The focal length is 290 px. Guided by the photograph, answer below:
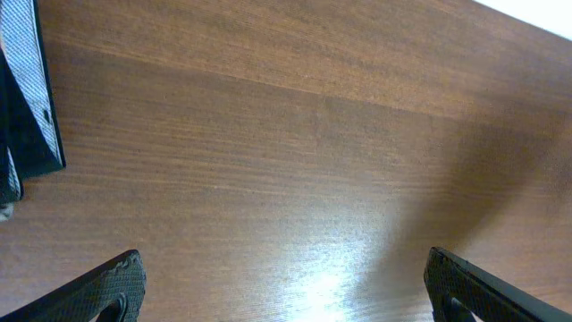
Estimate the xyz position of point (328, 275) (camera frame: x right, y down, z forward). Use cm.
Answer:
(4.5, 12.6, 32.2)

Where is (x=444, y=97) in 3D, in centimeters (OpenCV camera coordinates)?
(19.5, -8.0, 35.8)

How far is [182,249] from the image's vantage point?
0.861ft

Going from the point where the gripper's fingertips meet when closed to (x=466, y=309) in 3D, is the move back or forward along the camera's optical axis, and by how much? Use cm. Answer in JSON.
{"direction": "back", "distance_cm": 1.9}

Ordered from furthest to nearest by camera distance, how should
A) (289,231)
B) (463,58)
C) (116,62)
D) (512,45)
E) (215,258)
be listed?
1. (512,45)
2. (463,58)
3. (289,231)
4. (215,258)
5. (116,62)

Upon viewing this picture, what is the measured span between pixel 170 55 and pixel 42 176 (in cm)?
13.6

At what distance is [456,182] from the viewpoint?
37.9 cm

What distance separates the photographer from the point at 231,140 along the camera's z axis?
0.882ft

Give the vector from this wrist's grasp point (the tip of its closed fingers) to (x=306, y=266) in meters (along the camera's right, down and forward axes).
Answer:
(0.021, 0.078, 0.215)

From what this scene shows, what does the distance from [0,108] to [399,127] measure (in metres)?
0.354

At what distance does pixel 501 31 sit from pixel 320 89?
0.285 m

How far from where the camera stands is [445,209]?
1.238ft

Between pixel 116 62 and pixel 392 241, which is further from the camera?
pixel 392 241

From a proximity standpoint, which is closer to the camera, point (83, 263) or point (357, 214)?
point (83, 263)

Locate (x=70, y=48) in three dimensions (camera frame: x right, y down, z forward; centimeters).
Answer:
(-16.5, -8.6, 21.8)

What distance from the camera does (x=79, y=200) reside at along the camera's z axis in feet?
0.754

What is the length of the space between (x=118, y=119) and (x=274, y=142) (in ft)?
0.444

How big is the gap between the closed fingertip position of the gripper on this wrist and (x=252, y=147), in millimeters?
190

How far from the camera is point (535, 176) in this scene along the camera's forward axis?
44.1 cm

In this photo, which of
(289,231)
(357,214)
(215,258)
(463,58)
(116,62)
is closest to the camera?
(116,62)

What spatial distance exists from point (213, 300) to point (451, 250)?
0.315 meters

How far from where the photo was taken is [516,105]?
0.408m

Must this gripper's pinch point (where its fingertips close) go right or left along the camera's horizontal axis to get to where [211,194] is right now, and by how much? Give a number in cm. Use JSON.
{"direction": "left", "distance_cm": 6.9}

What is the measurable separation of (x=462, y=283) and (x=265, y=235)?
0.750 feet

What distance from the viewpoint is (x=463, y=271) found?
3.00 inches

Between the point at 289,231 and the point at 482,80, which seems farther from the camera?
the point at 482,80

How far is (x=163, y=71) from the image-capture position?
24.2 cm
